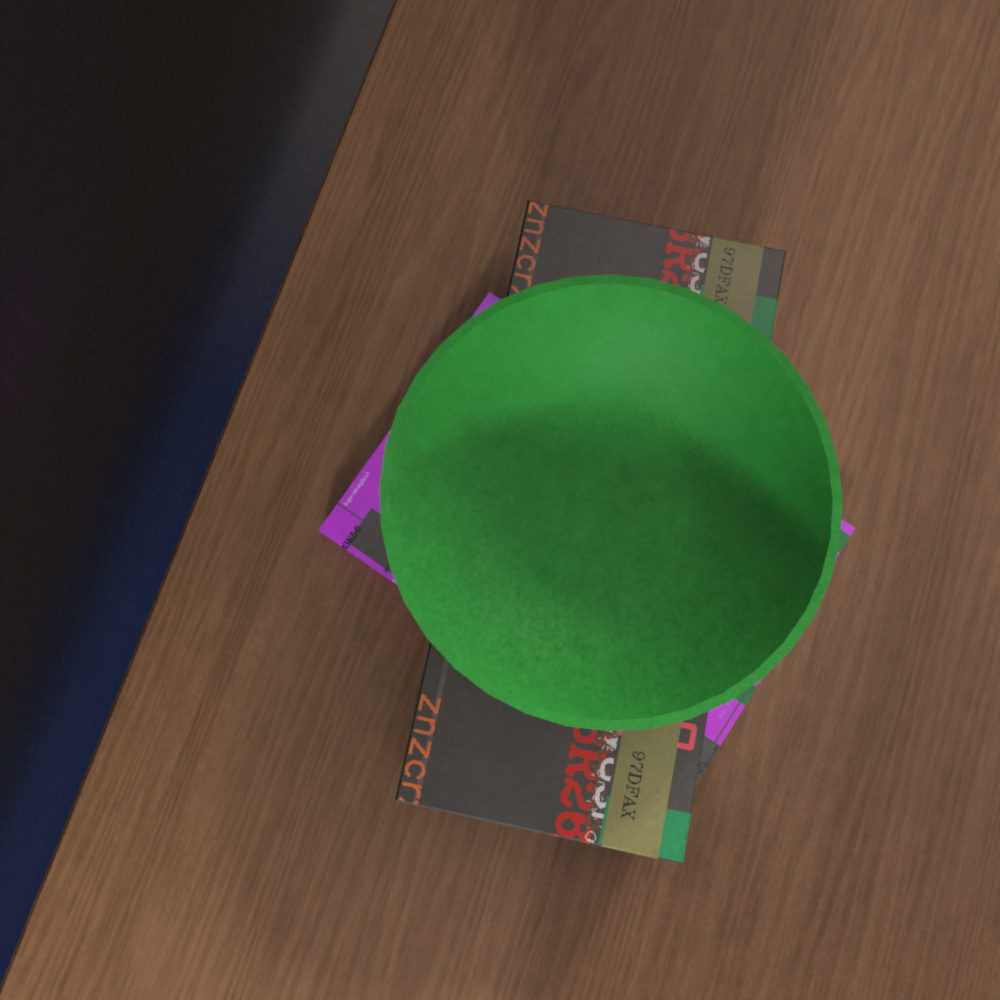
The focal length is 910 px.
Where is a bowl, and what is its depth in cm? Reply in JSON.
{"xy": [610, 502], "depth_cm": 30.6}
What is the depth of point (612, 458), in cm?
30.9
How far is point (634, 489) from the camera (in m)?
0.307
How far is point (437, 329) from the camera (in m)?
0.382
